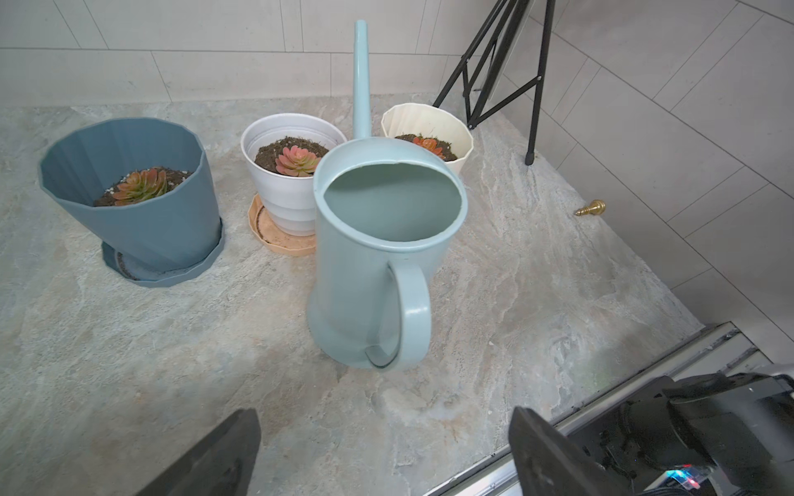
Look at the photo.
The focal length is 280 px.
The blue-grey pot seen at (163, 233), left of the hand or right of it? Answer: Left for the blue-grey pot.
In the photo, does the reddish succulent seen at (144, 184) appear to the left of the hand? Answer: Yes.
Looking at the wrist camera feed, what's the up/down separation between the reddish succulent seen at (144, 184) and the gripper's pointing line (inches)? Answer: The reddish succulent seen at (144, 184) is 0.8 inches up.
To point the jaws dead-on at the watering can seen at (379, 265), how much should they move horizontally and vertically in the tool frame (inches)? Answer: It needs 0.2 inches to the left and 0.0 inches up.
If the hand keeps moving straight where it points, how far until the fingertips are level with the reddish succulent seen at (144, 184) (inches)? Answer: About 9.5 inches, forward only.
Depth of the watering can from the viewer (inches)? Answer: Looks like 7.3 inches.
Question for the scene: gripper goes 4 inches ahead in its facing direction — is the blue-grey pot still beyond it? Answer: Yes.
